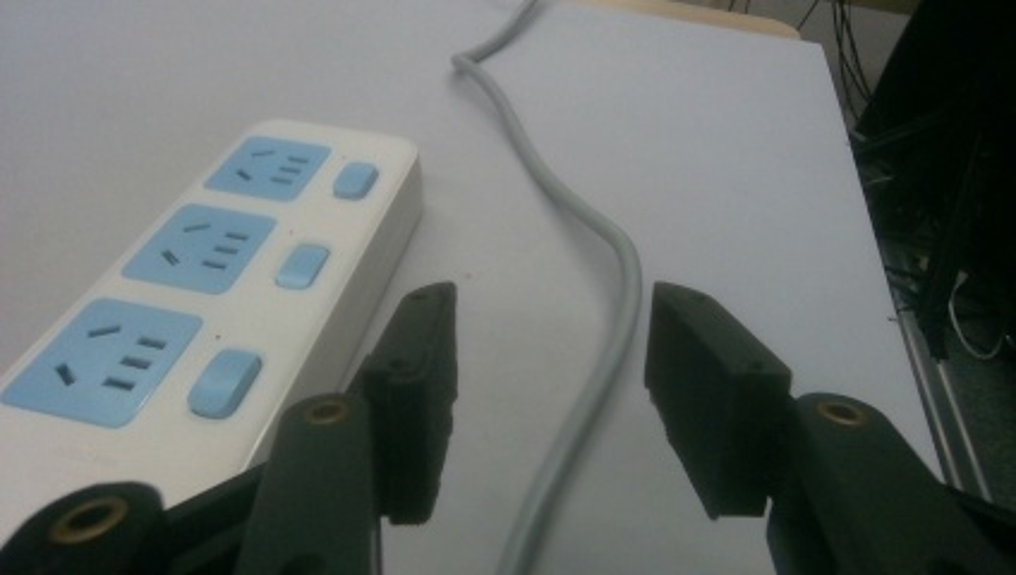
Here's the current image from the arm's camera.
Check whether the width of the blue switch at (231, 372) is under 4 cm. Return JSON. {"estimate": true}
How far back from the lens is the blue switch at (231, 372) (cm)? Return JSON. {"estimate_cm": 13.0}
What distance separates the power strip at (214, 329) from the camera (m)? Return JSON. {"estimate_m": 0.140}
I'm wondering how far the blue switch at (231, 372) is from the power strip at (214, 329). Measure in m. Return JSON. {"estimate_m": 0.017}
